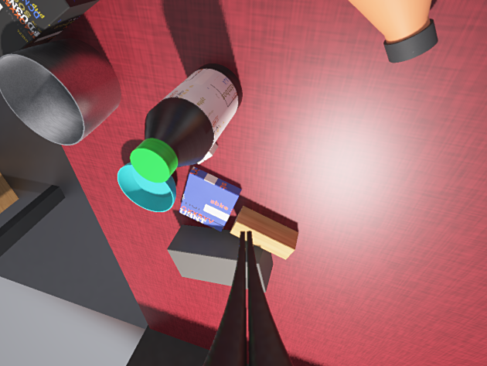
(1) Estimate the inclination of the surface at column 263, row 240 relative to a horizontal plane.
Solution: 1°
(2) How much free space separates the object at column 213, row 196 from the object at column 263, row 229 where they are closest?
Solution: 11 mm
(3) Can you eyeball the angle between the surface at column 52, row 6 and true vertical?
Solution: 90°
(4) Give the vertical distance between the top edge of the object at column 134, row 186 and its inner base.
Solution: 22 mm
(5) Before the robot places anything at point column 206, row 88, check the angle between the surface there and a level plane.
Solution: 90°
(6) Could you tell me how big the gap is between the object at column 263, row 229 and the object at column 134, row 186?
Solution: 87 mm
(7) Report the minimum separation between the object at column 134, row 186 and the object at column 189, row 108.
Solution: 105 mm
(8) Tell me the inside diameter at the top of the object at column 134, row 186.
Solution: 82 mm
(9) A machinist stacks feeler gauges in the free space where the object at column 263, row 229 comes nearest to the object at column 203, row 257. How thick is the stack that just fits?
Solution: 5 mm
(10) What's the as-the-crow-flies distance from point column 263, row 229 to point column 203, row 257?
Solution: 102 mm
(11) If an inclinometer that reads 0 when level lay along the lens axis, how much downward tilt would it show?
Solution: 46°
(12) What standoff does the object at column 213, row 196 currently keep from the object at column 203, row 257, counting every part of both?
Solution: 9 mm
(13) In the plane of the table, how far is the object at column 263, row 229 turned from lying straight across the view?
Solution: 20°
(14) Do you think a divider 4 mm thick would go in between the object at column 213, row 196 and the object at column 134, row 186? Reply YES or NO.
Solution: YES
